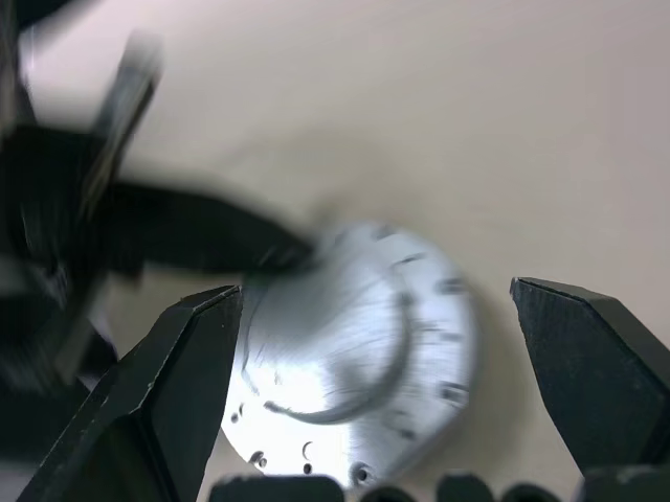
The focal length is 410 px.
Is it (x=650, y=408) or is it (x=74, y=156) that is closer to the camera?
(x=650, y=408)

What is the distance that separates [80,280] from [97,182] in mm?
30

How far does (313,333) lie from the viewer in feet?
0.456

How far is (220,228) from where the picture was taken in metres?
0.129

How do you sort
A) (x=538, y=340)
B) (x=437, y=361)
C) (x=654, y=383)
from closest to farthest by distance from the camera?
(x=654, y=383) → (x=538, y=340) → (x=437, y=361)

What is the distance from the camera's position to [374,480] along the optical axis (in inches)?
4.64

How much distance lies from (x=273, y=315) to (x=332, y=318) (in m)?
0.022

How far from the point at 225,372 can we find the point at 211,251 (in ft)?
0.159

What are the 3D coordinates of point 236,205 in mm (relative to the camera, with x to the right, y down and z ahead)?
(-32, -16, 136)

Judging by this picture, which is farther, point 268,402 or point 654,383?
point 268,402

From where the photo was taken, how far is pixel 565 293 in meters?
0.082

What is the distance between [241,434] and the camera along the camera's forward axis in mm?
137

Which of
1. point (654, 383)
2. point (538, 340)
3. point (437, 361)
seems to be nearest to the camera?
point (654, 383)

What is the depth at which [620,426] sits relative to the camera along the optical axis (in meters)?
0.066

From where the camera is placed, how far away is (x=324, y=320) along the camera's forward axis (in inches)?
5.50

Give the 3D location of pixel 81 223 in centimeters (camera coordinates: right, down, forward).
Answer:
(-7.1, -0.9, 11.4)

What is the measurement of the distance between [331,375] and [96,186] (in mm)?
91

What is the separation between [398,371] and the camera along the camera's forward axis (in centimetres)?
12.7

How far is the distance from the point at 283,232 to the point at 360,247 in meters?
0.030

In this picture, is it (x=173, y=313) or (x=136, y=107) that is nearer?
(x=173, y=313)

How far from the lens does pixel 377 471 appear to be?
119 mm

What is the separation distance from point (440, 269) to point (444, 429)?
51 millimetres

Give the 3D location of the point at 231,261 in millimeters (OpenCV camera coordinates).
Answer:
(-31, 3, 127)
